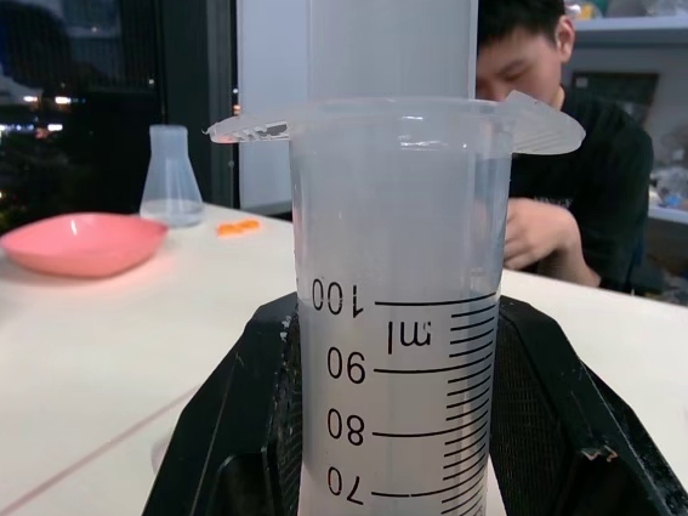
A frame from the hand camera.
Check whether the distance from the camera to pixel (340, 245) is below 3.9 cm. Yes or no?
Answer:
No
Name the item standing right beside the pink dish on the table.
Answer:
a clear conical flask
Distance between pixel (97, 470) and the syringe at (394, 341) please
Answer:
24.7 cm
how far is pixel (426, 220) from pixel (499, 380) in real life
Answer:
3.2 cm
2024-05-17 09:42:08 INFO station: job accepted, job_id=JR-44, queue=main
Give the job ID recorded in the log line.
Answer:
JR-44
What's the camera's distance to the syringe at (394, 341)?
Answer:
7.2 cm
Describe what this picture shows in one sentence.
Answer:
A black gripper holds a large, clear plastic syringe with ml markings over a white table, with a pink dish, a conical flask and a person in a black shirt in the background.
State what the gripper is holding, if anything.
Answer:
a large clear plastic syringe
